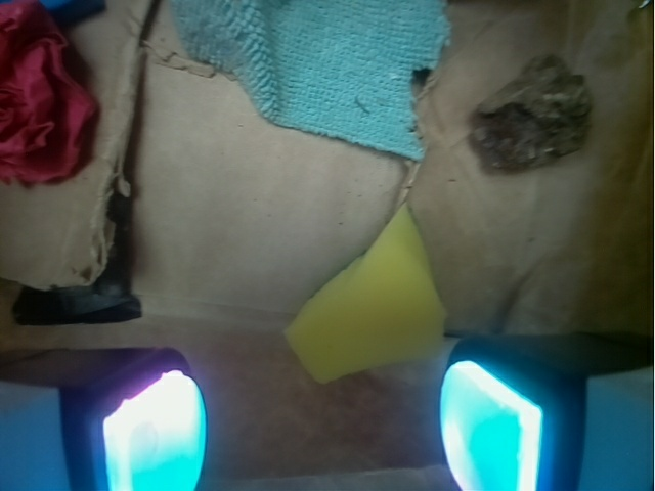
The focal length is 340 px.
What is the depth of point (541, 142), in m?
0.107
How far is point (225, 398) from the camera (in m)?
0.121
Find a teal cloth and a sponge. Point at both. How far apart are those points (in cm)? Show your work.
Teal cloth: pixel (325, 67), depth ≈ 11.8 cm
Sponge: pixel (379, 314), depth ≈ 10.9 cm
Difference across the image ≈ 8.8 cm
Depth difference = 11.8 - 10.9 = 0.9 cm
Total distance = √(difference across the image² + depth difference²) = √(8.8² + 0.9²) = 8.8 cm
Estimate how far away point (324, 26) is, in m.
0.114
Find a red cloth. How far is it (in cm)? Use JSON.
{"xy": [46, 109], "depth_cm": 9.9}
